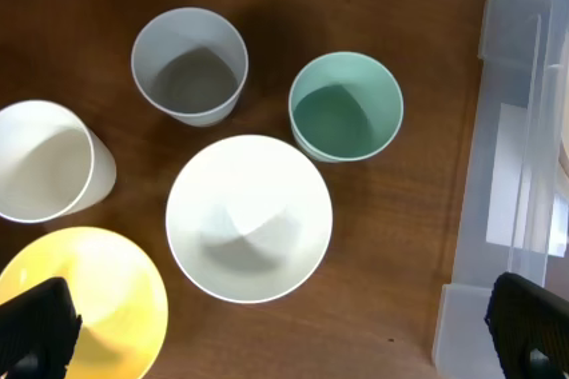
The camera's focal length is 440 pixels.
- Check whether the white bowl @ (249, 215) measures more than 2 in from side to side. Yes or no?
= Yes
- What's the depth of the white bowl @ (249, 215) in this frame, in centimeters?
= 35.8
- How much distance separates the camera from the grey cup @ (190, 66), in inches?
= 14.4
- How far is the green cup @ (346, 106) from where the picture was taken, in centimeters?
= 37.4
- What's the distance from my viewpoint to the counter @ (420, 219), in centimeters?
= 37.0
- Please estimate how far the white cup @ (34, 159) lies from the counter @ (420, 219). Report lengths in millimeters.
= 316
